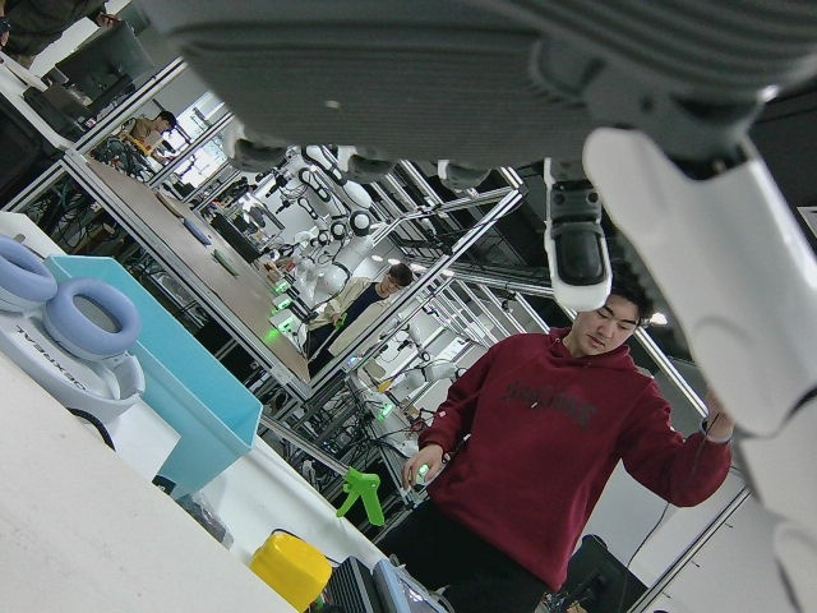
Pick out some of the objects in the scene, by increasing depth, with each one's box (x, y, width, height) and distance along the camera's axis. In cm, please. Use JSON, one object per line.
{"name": "blue headphones", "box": [0, 235, 146, 186], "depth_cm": 60.0}
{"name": "yellow plastic object", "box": [250, 533, 82, 79], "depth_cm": 68.4}
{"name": "light blue plastic bin", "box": [46, 255, 216, 243], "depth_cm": 69.4}
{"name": "green plastic clamp", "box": [336, 467, 48, 59], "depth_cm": 117.3}

